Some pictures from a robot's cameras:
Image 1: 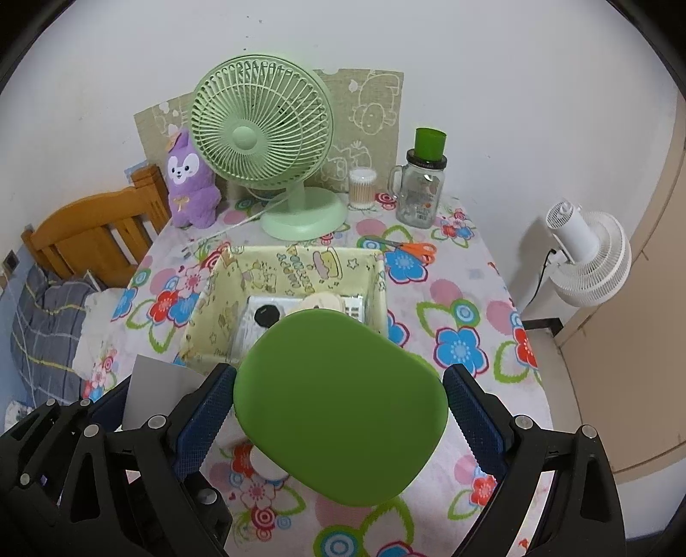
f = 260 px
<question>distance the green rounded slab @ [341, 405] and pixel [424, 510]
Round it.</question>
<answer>23 cm.</answer>
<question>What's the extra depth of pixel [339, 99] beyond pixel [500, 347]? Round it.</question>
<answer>10 cm.</answer>
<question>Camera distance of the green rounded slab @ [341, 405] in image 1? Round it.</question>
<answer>10 cm.</answer>
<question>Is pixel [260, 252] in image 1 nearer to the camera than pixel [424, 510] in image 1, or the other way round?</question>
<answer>Pixel [424, 510] in image 1.</answer>
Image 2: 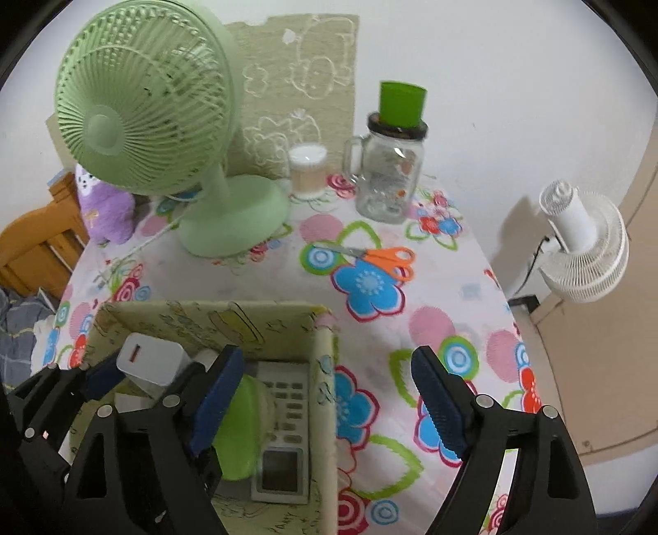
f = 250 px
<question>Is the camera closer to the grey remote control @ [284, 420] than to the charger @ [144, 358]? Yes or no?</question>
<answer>No.</answer>
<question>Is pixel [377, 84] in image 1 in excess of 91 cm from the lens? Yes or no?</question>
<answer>No.</answer>
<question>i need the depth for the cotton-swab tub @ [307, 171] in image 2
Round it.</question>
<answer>33 cm.</answer>
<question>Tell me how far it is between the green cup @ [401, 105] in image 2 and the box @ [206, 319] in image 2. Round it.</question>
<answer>27 cm.</answer>
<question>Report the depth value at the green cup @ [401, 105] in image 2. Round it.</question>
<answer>21 cm.</answer>
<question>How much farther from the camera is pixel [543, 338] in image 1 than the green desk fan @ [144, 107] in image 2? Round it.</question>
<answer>100 cm.</answer>
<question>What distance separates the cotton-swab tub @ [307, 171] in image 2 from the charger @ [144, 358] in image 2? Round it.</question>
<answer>31 cm.</answer>
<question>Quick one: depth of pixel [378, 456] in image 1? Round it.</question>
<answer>9 cm.</answer>
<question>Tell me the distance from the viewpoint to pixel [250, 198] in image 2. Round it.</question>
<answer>34 cm.</answer>
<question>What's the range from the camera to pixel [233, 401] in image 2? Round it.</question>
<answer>16 cm.</answer>
